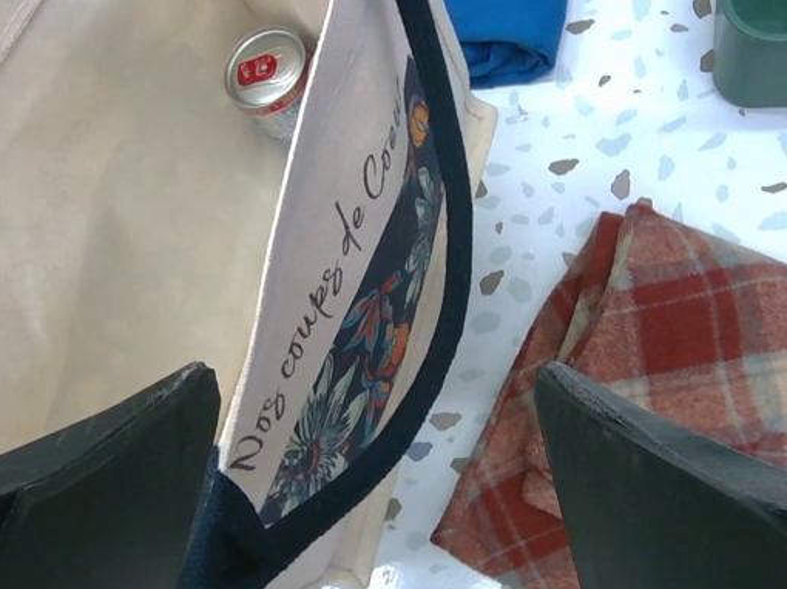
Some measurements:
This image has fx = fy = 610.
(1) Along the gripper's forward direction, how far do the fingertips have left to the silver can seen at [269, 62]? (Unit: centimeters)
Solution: 24 centimeters
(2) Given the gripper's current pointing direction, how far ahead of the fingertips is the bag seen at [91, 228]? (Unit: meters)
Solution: 0.16 meters
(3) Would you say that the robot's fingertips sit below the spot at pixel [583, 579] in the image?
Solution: no
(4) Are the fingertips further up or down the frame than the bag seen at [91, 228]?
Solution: down
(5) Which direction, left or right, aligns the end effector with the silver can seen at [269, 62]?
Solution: left
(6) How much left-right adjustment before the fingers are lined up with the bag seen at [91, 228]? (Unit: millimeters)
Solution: 155 millimeters to the left
